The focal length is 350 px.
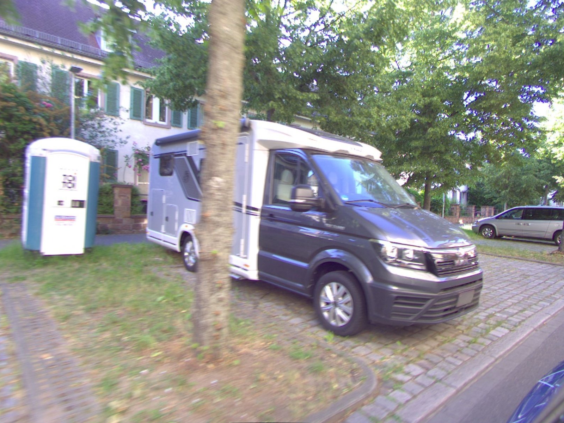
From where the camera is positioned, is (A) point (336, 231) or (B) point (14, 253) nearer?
(A) point (336, 231)

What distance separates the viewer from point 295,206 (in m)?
4.08

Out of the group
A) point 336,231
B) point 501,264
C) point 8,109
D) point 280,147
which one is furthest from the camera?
point 501,264

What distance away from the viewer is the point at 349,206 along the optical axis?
4.00 m

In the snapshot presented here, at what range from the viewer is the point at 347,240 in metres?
3.90

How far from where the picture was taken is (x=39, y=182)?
627 cm

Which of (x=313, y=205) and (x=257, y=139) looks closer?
(x=313, y=205)

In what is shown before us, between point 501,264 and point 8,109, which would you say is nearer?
point 8,109

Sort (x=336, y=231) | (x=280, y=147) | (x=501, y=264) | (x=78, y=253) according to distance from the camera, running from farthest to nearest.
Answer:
(x=501, y=264)
(x=78, y=253)
(x=280, y=147)
(x=336, y=231)

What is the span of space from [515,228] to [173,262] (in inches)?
662

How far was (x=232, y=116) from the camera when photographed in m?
2.84

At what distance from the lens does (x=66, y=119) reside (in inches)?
408

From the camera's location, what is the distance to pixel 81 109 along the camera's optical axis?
459cm

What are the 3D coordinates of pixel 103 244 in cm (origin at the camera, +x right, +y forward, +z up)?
(-425, 819, -75)

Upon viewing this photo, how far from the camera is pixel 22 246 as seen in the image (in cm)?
655

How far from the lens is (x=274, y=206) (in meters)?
4.94

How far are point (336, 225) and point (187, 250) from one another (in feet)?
12.6

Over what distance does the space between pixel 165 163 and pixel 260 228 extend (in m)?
3.79

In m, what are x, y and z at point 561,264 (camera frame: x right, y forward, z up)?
(7.87, 10.20, -1.43)

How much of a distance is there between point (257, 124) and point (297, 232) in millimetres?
1665

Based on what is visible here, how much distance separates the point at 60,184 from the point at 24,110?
154 inches

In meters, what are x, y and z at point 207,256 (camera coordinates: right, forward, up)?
(-1.31, 6.06, -0.76)

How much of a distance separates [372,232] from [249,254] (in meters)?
2.07
